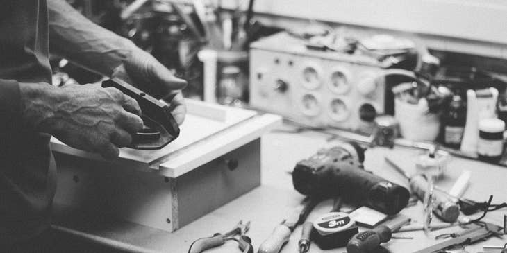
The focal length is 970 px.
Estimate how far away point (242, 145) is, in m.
1.691
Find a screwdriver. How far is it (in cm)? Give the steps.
Position in the image: (420, 191)
Opposite edges: (385, 157), (457, 218)
Span in the image = √((457 − 385)² + (218 − 157)²) = 94 px
Physical span ≈ 15.6 cm
Depth = focal length × physical span ÷ span in the image = 970 × 15.6 ÷ 94 = 161.0 cm
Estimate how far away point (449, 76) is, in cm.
194.8
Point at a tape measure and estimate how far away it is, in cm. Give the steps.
Position in the image: (333, 230)
Opposite edges: (313, 238), (355, 222)
Span in the image = √((355 − 313)² + (238 − 222)²) = 45 px
Physical span ≈ 7.0 cm
Depth = focal length × physical span ÷ span in the image = 970 × 7.0 ÷ 45 = 150.9 cm
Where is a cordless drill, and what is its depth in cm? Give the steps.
Position in the image: (348, 180)
Opposite edges: (298, 162), (408, 199)
Span in the image = √((408 − 298)² + (199 − 162)²) = 116 px
Physical span ≈ 19.7 cm
Depth = focal length × physical span ÷ span in the image = 970 × 19.7 ÷ 116 = 164.7 cm
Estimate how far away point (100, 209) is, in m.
1.655
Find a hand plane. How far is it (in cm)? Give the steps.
Position in the image: (151, 118)
Opposite edges: (117, 78), (167, 143)
Span in the image = √((167 − 117)² + (143 − 78)²) = 82 px
Physical span ≈ 13.0 cm
Depth = focal length × physical span ÷ span in the image = 970 × 13.0 ÷ 82 = 153.8 cm
